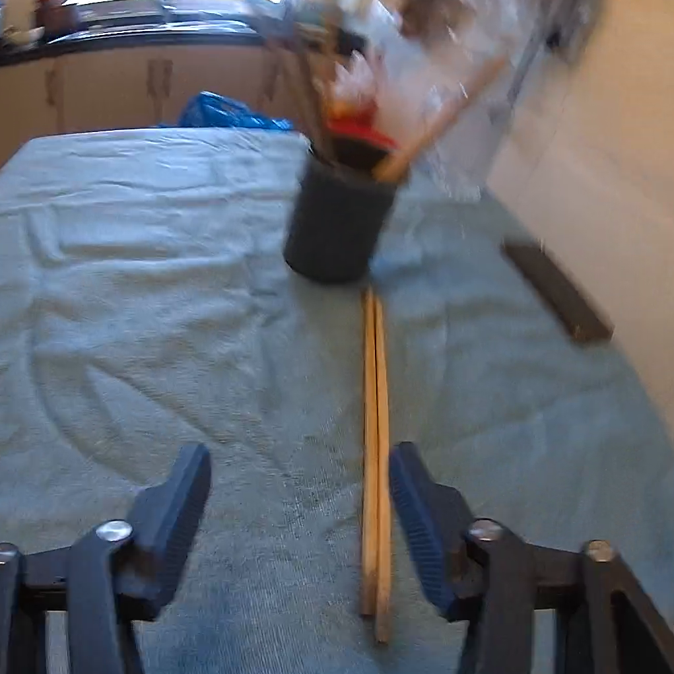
Let's figure out how wide the dark round holder is.
68 mm
The light blue cloth or the wooden chopstick at pixel [368, 601], which one's closer?
the wooden chopstick
How distant is the dark round holder at pixel [342, 208] from the light blue cloth at pixel [114, 309]?
174 mm
